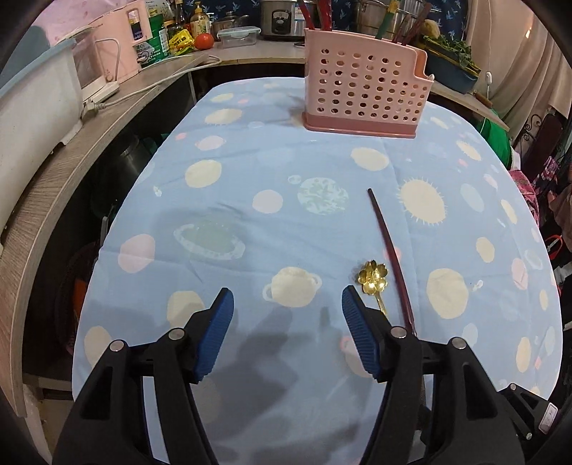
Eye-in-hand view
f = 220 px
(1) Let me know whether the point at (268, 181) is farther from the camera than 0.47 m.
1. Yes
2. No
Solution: 2
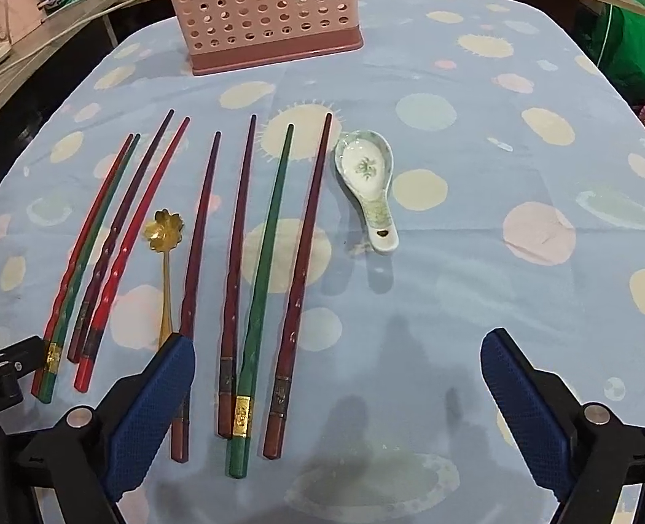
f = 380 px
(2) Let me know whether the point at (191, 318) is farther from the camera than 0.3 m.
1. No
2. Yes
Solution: 1
